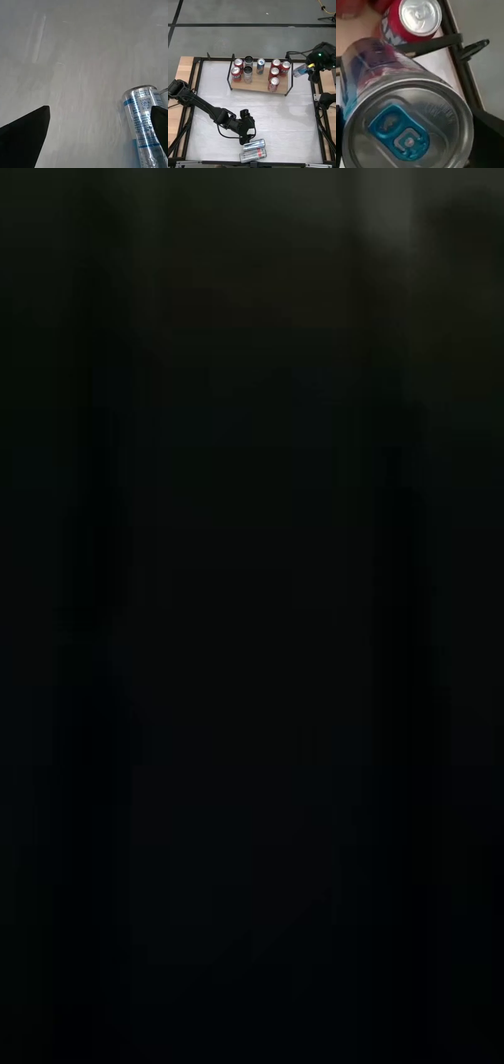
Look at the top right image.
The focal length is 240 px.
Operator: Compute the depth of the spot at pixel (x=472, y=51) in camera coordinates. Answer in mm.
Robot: 478mm.
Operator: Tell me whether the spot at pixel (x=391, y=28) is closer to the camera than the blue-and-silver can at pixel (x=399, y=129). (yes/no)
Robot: No.
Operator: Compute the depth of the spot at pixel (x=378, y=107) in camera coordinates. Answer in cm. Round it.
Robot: 9cm.
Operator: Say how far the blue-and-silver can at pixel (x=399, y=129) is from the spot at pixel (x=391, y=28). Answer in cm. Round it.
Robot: 22cm.
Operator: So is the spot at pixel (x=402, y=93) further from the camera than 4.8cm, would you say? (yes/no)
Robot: Yes.
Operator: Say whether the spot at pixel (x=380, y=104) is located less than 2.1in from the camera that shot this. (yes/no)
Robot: No.
